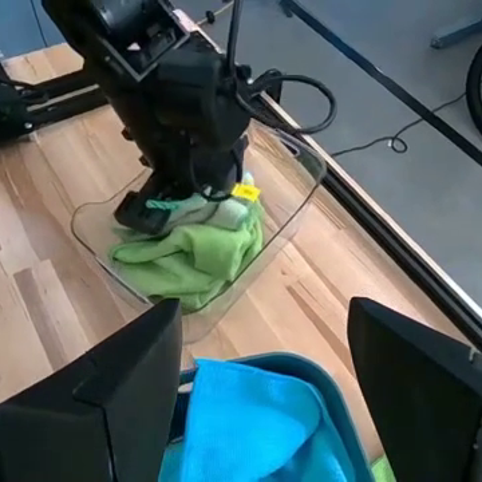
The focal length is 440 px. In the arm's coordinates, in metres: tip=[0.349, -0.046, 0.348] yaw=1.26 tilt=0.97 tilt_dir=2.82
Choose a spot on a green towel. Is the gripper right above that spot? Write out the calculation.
Green towel: at (182, 267)
Going straight down, the gripper lands at: (240, 460)
Gap right in the picture ≈ -0.058 m
Gap up in the picture ≈ 0.193 m
Picture right, in the arm's axes = (cos(yaw), sin(yaw)) = (cos(1.26), sin(1.26)) = (0.306, 0.952)
Picture up, in the arm's axes = (-sin(yaw), cos(yaw)) = (-0.952, 0.306)
Move = gap right × picture right + gap up × picture up = -0.058 × (0.306, 0.952) + 0.193 × (-0.952, 0.306) = (-0.201, 0.004) m
Goal = tip + move = (0.349, -0.046) + (-0.201, 0.004) = (0.148, -0.042) m
Length of the move = √((-0.201)² + 0.004²) = 0.201 m
Lined up (within 0.02 m)? 0.201 ≥ 0.02, so no
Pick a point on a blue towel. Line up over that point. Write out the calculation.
Blue towel: at (259, 434)
Going straight down, the gripper lands at: (240, 460)
Gap right in the picture ≈ 0.014 m
Gap up in the picture ≈ 0.019 m
Picture right, in the arm's axes = (cos(yaw), sin(yaw)) = (cos(1.26), sin(1.26)) = (0.306, 0.952)
Picture up, in the arm's axes = (-sin(yaw), cos(yaw)) = (-0.952, 0.306)
Move = gap right × picture right + gap up × picture up = 0.014 × (0.306, 0.952) + 0.019 × (-0.952, 0.306) = (-0.014, 0.019) m
Goal = tip + move = (0.349, -0.046) + (-0.014, 0.019) = (0.335, -0.027) m
Length of the move = √((-0.014)² + 0.019²) = 0.024 m
Lined up to begin with (within 0.02 m)? 0.024 ≥ 0.02, so no
